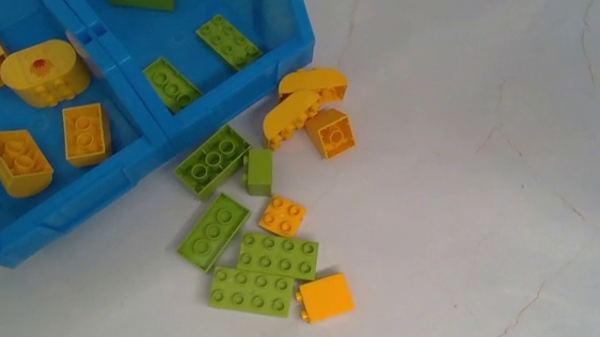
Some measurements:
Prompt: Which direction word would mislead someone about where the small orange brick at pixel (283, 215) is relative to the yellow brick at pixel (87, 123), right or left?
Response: Left.

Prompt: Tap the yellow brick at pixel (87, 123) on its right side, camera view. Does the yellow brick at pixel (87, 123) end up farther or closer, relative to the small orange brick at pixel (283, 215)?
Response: Farther.

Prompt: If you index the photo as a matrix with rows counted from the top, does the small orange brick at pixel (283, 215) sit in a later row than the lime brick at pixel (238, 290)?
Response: No.

